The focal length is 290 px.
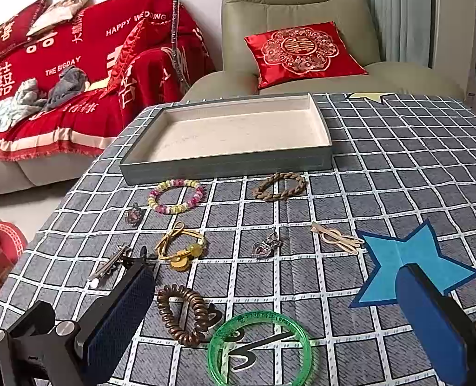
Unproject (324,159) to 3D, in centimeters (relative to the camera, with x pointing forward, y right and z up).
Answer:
(34.9, 10.8, 4.1)

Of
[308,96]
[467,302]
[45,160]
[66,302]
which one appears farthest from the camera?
[45,160]

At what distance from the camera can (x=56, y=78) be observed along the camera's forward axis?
1491mm

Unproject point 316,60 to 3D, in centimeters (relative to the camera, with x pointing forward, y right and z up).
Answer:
(96.9, 28.9, 50.1)

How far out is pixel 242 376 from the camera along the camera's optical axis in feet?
0.584

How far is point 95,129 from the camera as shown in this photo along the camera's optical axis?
43.21 inches

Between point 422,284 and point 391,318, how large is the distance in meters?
0.142

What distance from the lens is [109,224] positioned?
0.337 metres

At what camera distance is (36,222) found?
1.317 m

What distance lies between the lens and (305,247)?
0.871ft

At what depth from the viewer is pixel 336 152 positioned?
390 mm

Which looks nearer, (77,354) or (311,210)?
(77,354)

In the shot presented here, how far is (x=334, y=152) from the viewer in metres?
0.388

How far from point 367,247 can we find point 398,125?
29.2 centimetres

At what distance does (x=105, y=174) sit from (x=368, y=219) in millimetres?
394

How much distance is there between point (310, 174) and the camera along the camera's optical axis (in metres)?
0.357

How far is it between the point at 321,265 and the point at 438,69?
135.3 cm

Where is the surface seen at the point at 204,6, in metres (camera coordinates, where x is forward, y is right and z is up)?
(1.561, -0.254, 1.196)

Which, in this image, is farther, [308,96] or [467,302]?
[308,96]

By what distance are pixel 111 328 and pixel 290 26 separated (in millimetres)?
1394

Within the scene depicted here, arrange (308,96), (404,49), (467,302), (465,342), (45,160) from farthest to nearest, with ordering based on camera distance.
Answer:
(45,160) > (404,49) > (308,96) > (467,302) > (465,342)

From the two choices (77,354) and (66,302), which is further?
(66,302)

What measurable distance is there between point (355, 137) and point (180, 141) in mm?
289
